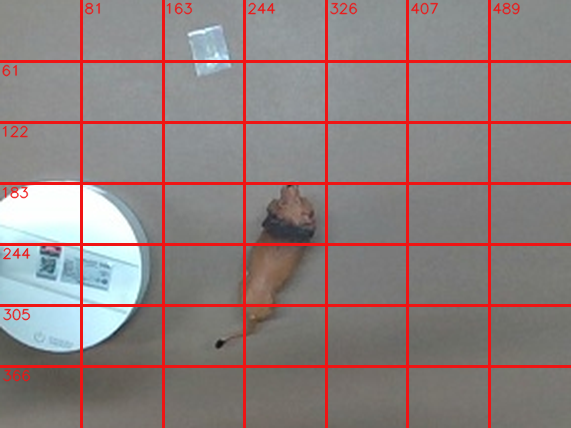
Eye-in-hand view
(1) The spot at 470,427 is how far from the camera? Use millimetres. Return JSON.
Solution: {"value_mm": 556}
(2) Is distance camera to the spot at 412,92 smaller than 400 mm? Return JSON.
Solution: {"value": false}
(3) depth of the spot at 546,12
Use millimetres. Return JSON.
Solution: {"value_mm": 546}
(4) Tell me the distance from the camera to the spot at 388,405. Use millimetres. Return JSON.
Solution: {"value_mm": 555}
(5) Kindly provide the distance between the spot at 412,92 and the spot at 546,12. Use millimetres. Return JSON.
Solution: {"value_mm": 100}
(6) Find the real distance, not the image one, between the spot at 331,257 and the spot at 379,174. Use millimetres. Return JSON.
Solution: {"value_mm": 66}
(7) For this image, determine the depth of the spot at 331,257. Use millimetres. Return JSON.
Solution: {"value_mm": 550}
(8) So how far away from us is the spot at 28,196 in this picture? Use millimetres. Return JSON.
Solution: {"value_mm": 515}
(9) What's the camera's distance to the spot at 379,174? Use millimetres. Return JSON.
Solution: {"value_mm": 548}
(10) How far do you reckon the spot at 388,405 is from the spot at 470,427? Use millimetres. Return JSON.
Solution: {"value_mm": 61}
